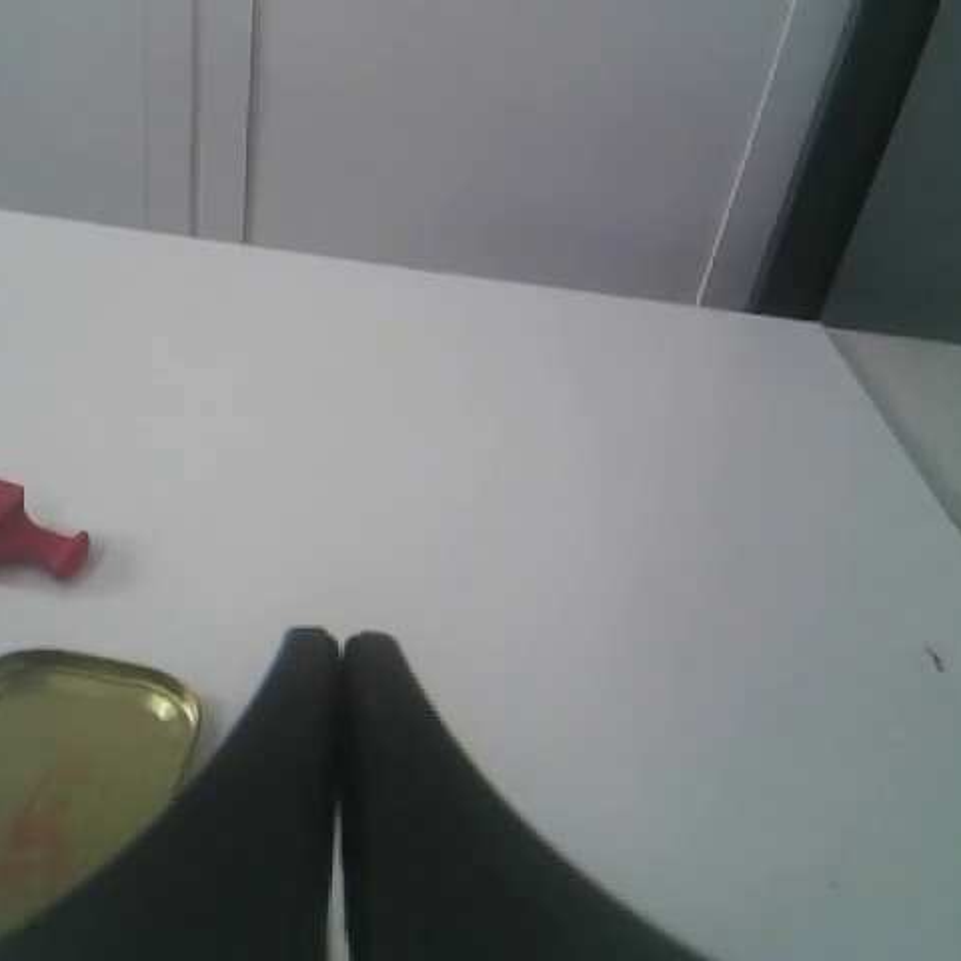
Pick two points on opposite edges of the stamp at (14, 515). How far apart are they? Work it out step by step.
Real span ≈ 3.5 cm
Endpoints: (13, 564), (15, 482)
Apparent span = sqrt((15 - 13)^2 + (564 - 482)^2) = 82 px
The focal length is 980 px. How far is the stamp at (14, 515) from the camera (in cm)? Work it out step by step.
Distance from the camera = focal length * real span / apparent span = 980 * 3.5 / 82 = 41.8 cm
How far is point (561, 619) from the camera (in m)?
0.42
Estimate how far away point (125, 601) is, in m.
0.41
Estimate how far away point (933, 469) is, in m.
0.54
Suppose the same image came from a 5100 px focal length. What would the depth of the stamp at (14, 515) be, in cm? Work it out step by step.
Distance from the camera = focal length * real span / apparent span = 5100 * 3.5 / 82 = 217.7 cm
